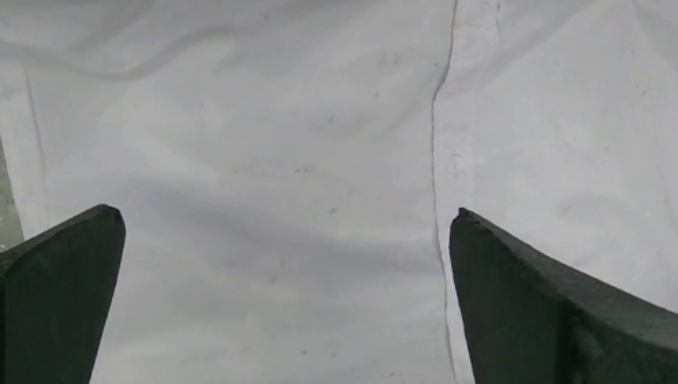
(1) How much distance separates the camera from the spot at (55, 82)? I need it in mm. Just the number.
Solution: 224
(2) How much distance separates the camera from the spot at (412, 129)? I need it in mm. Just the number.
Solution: 307
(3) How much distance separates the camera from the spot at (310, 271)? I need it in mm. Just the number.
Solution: 311
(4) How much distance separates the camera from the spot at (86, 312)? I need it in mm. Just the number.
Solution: 126
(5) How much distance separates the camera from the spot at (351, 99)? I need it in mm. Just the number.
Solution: 284
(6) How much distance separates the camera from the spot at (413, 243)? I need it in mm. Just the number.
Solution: 335
